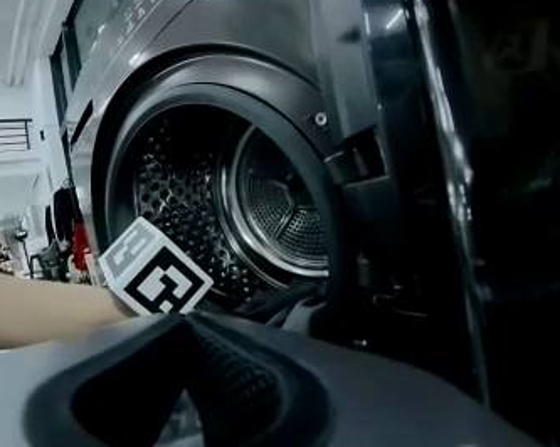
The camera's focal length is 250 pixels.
What's the z-distance of the point at 184,96 from the camera (centimeters)? Answer in JSON. -> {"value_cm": 24.4}
Guess how far the machine near 271,207 is from the lens. I need it in centimeters. Answer in JSON. -> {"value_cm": 77.2}
How far from the camera would you say the point at 256,375 is (centimeters)? Answer in JSON. -> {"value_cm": 7.9}
What depth does the camera see the point at 254,59 at (centimeters)? Answer in JSON. -> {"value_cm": 19.9}
depth of the point at 367,168
I need it in centimeters. Answer in JSON. -> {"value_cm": 15.1}
7.9 cm — is the point at 143,251 closer than that to the camera? Answer in JSON. -> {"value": false}
I want to know how far the point at 64,88 is from the camera. I need it in centimeters. Answer in JSON. -> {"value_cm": 310.7}
Give the 3D distance separating the point at 254,59 and the machine near 271,207. I need it in centimeters. Answer in JSON. -> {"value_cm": 58.1}
